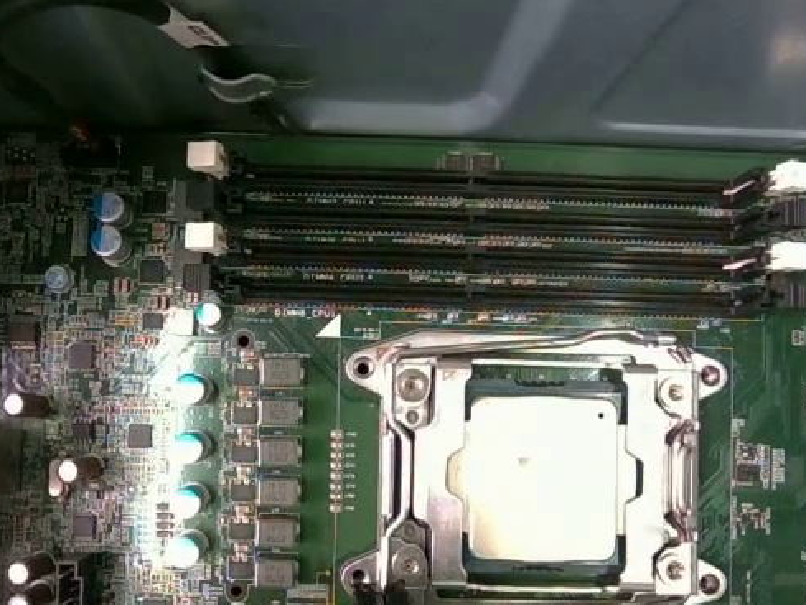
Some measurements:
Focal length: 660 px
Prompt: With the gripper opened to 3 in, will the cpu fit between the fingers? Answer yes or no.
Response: Yes.

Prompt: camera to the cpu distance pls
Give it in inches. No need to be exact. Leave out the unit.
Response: 7

